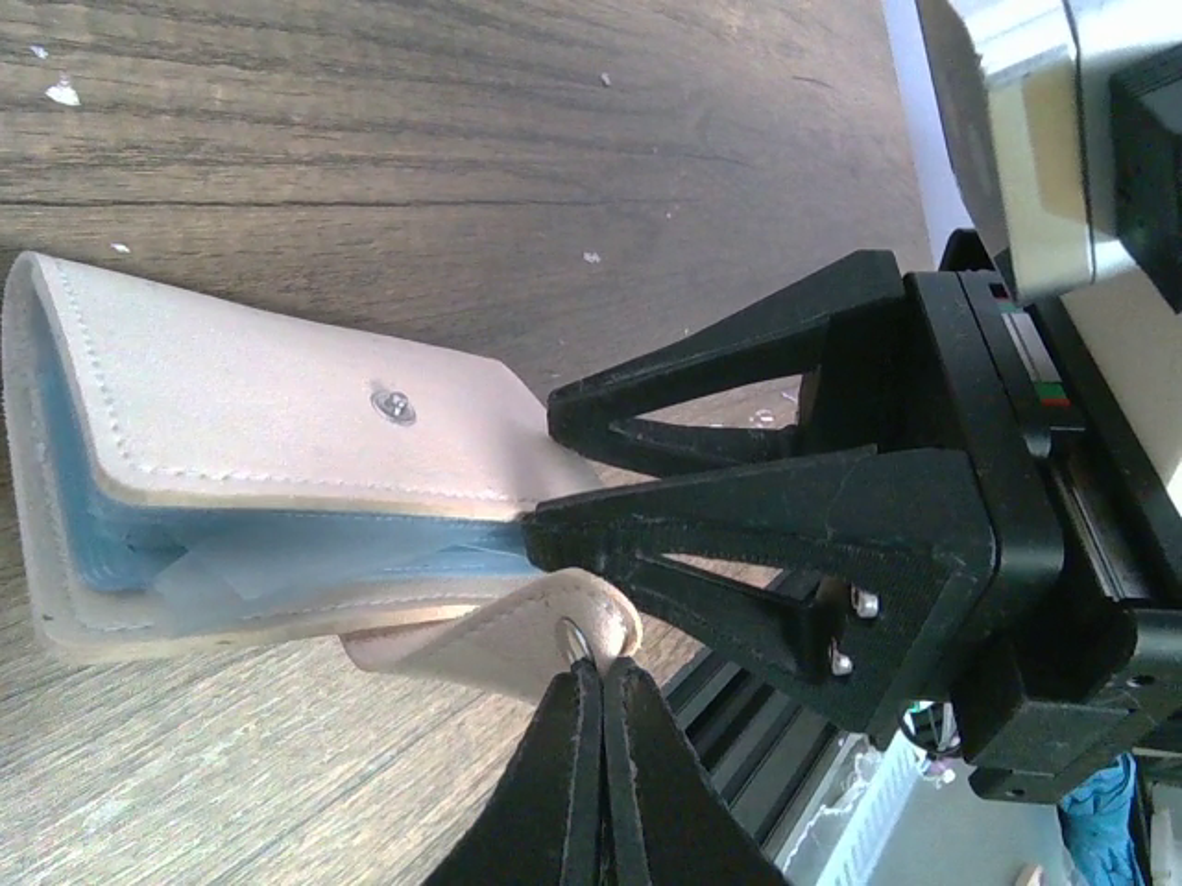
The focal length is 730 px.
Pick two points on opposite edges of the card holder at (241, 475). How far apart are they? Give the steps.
True size ~ 10.7 cm
Opposite edges: (12, 457), (578, 457)
Size in the image = 578 - 12 = 566 px
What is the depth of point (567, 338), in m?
0.25
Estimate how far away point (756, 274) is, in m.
0.36
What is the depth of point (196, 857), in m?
0.14
